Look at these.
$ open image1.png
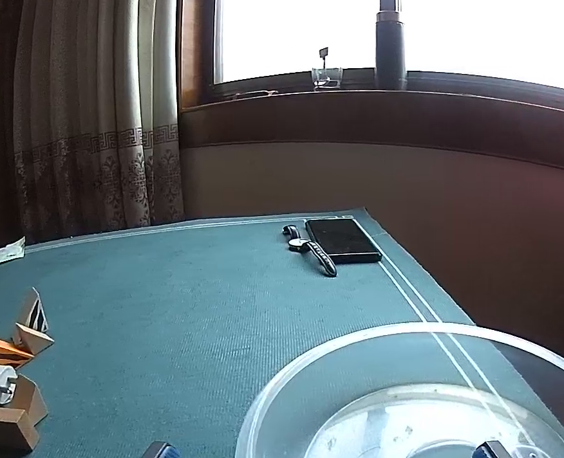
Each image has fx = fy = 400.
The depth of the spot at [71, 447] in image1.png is 20.3 centimeters.
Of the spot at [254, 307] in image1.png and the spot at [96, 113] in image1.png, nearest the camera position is the spot at [254, 307] in image1.png.
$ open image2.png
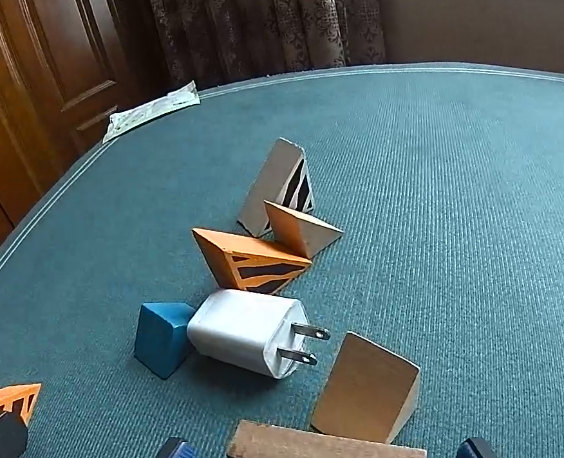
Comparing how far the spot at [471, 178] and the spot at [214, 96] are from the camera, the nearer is the spot at [471, 178].
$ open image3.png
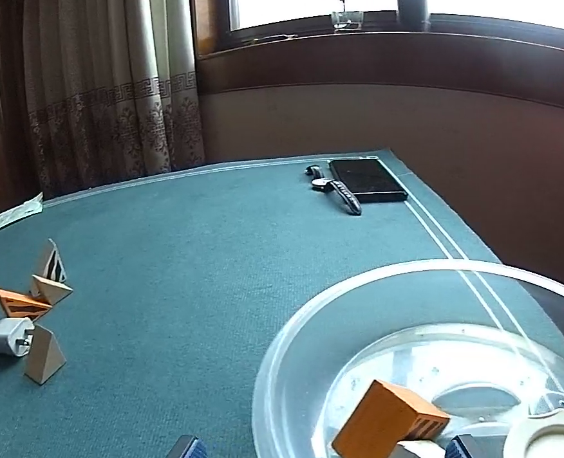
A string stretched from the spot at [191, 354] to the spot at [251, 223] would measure 20.3 centimeters.
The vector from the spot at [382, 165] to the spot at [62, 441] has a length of 51.8 centimeters.
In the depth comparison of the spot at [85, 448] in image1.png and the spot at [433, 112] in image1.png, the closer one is the spot at [85, 448] in image1.png.
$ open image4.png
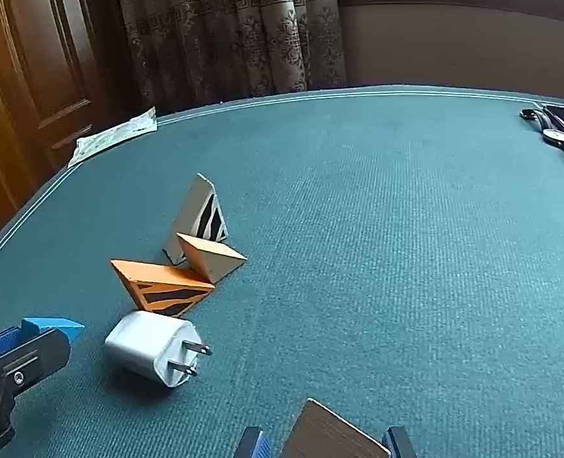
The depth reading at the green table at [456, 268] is 20.2 centimeters.
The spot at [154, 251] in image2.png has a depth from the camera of 25.3 centimeters.
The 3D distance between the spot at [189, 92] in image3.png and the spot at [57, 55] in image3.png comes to 46.7 centimeters.
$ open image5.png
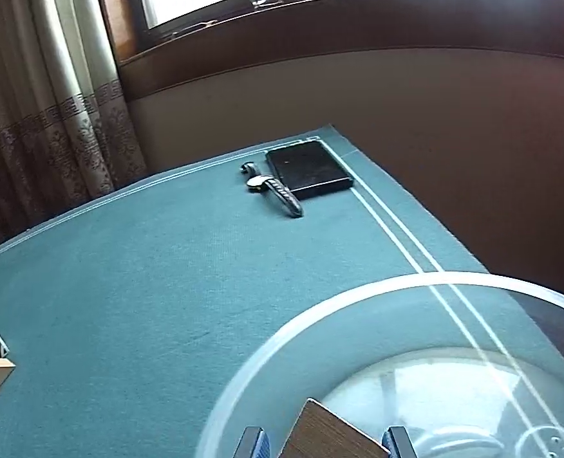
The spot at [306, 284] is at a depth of 28.6 centimeters.
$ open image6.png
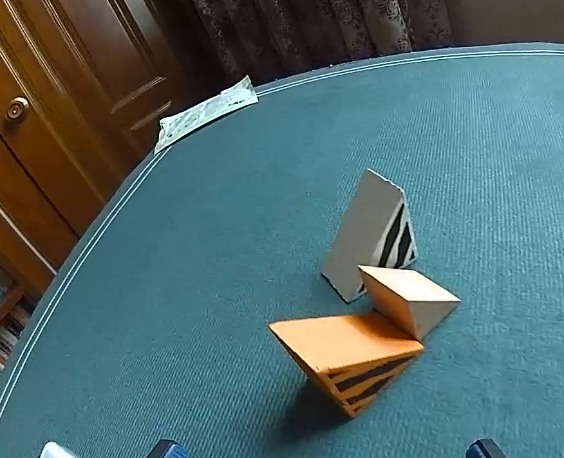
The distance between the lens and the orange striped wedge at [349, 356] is 12.4 centimeters.
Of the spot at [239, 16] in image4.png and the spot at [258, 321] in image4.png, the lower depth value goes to the spot at [258, 321] in image4.png.
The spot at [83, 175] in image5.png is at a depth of 95.1 centimeters.
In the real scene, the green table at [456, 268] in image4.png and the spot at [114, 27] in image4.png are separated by 129.0 centimeters, point to point.
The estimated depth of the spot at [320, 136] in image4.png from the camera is 39.1 centimeters.
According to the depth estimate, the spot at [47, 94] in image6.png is 91.9 centimeters from the camera.
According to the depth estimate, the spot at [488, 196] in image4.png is 25.7 centimeters from the camera.
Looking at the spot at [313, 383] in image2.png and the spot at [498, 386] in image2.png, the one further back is the spot at [313, 383] in image2.png.
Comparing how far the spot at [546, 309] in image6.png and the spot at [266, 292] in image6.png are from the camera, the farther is the spot at [266, 292] in image6.png.
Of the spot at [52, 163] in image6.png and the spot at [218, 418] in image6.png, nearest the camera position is the spot at [218, 418] in image6.png.
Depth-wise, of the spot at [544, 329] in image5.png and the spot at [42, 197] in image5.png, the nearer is the spot at [544, 329] in image5.png.
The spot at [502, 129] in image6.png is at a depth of 24.2 centimeters.
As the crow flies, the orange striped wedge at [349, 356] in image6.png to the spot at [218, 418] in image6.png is 7.6 centimeters.
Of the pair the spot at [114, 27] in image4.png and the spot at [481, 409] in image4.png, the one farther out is the spot at [114, 27] in image4.png.
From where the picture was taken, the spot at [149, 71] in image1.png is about 98.1 centimeters away.
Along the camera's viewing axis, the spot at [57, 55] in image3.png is 99.0 centimeters out.
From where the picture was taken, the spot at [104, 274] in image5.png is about 38.1 centimeters away.
